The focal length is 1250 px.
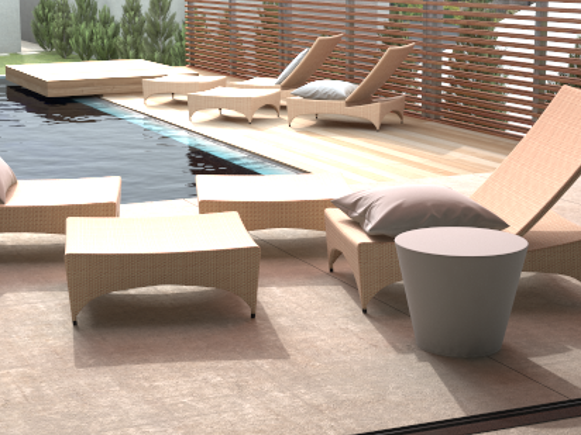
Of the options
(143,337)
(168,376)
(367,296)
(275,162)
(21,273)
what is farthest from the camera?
(275,162)

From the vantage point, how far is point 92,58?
97.3 ft

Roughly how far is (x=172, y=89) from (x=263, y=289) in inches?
366

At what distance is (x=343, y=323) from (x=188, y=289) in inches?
32.0

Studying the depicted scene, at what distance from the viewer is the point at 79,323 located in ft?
16.2

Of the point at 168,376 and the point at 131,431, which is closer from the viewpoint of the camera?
the point at 131,431

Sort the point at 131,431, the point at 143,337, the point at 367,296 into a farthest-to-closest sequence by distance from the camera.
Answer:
the point at 367,296 > the point at 143,337 > the point at 131,431

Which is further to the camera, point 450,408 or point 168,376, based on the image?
point 168,376

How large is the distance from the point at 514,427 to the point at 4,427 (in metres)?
1.55

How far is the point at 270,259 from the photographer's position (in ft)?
19.5

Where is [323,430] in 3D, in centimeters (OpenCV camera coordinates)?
(10, 65, 385)

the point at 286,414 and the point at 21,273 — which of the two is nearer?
the point at 286,414

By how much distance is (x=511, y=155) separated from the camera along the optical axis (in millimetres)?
5740

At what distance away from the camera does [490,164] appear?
10419 mm

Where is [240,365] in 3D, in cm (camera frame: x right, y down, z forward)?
(-18, 52, 443)

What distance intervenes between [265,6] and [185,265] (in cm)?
1203

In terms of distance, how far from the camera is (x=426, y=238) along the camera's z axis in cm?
465

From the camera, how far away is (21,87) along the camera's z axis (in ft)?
54.8

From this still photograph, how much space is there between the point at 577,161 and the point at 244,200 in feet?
5.13

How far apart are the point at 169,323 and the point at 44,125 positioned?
8337mm

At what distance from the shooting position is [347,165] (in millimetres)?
10372

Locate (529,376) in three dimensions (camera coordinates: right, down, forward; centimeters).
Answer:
(81, 54, 435)

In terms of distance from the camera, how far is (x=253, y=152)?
36.4 feet
